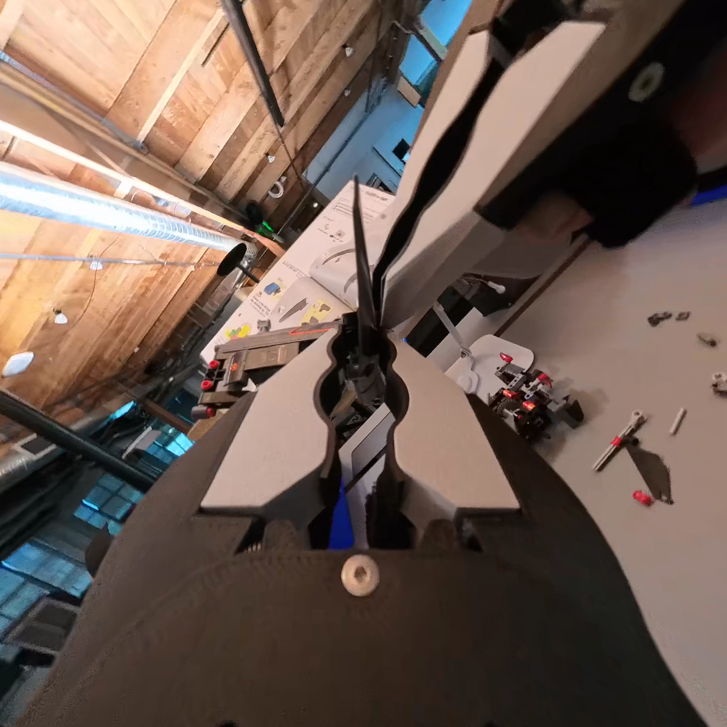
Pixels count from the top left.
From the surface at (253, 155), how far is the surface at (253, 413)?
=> about 20.4 feet
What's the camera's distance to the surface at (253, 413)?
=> about 0.3 feet
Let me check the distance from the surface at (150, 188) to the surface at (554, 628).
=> about 9.6 feet
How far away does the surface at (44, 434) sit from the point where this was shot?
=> about 2.6 feet
